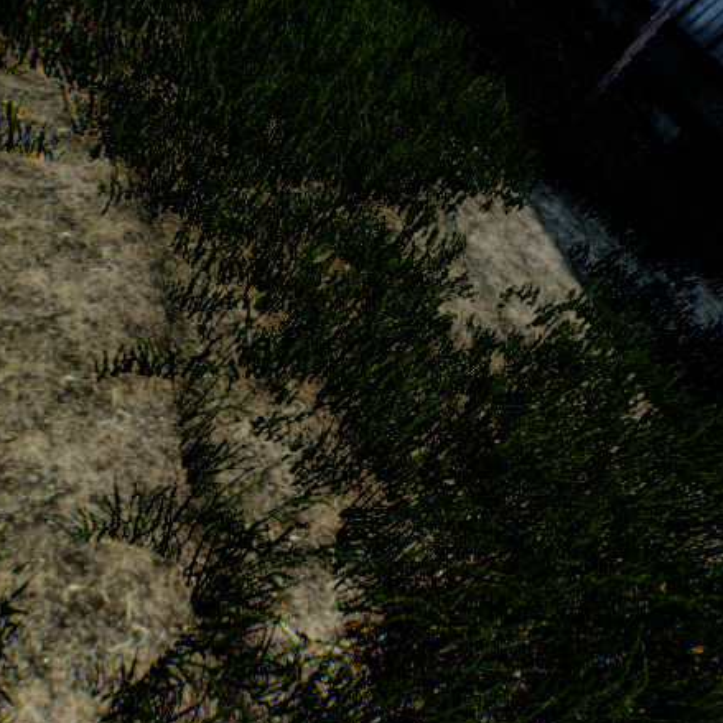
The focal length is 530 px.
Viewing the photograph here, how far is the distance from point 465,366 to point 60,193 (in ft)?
9.83

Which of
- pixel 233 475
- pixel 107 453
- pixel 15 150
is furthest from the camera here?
pixel 15 150

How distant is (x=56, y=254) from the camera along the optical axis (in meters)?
3.12

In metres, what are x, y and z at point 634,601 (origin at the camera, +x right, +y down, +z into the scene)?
(1.80, 1.55, 3.53)

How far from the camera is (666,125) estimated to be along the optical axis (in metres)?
13.2

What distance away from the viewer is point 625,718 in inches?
118

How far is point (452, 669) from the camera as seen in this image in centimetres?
265

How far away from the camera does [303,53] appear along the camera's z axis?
5.63 meters

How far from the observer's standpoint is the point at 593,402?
4662 millimetres

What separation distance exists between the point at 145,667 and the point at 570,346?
4.01 m

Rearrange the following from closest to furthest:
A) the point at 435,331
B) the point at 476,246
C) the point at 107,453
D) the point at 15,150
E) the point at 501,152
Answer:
the point at 107,453, the point at 15,150, the point at 435,331, the point at 476,246, the point at 501,152

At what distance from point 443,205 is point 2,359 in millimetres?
4282

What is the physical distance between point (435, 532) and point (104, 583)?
1817 mm

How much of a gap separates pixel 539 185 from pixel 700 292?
11.2 ft

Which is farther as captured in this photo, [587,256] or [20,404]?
[587,256]

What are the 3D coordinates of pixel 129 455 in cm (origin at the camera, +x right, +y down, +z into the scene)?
(-114, 45, 273)

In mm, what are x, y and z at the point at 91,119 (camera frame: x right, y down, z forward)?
(-1882, -1712, 3649)

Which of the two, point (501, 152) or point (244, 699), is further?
point (501, 152)

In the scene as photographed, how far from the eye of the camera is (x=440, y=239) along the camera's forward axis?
528cm

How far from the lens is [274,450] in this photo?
10.2 feet

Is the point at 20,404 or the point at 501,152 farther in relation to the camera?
the point at 501,152

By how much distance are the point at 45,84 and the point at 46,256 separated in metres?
1.67

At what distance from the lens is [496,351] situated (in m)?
4.69
